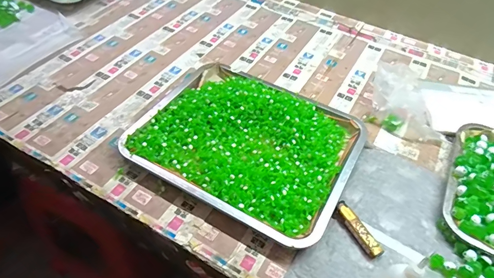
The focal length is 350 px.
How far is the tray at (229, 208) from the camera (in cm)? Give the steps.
Edges: (132, 124), (328, 223)
Physical size: about 33.0 cm
Size in the image = sqrt((328 - 132)^2 + (223 - 124)^2) = 220 px
Depth = focal length * physical size / size in the image = 350 * 33.0 / 220 = 52.5 cm
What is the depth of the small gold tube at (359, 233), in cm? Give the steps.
Edges: (337, 205), (379, 256)
Physical size: about 8.3 cm
Size in the image = sqrt((379 - 337)^2 + (256 - 205)^2) = 66 px
Depth = focal length * physical size / size in the image = 350 * 8.3 / 66 = 44.0 cm
